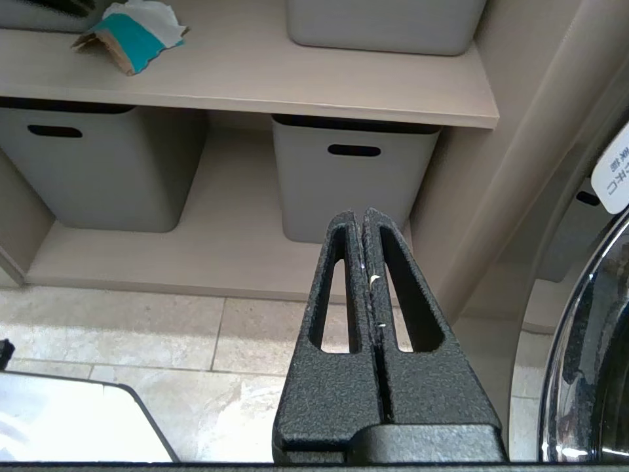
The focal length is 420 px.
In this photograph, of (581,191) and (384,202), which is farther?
(384,202)

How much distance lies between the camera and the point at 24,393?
1.545 feet

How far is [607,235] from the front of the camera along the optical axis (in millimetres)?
262

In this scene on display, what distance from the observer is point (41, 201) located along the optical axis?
86.1cm

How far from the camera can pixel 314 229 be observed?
85.6 cm

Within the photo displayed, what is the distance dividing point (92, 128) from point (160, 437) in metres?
0.465

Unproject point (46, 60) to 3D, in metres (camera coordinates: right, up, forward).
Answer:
(-0.327, 0.214, 0.518)

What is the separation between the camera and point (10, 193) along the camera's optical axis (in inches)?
30.29

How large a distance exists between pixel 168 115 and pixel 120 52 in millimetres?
291

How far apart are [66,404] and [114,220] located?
45.4cm

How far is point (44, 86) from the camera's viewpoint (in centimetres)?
49.0

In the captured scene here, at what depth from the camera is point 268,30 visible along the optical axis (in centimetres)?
58.7

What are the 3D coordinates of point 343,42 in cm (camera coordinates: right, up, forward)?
(3.9, 25.2, 54.8)

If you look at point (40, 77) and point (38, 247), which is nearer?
point (40, 77)

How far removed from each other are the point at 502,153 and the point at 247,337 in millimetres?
550

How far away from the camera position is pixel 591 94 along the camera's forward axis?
394mm

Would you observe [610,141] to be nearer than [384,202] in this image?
Yes

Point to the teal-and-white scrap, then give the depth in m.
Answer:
(133,33), 0.519 m
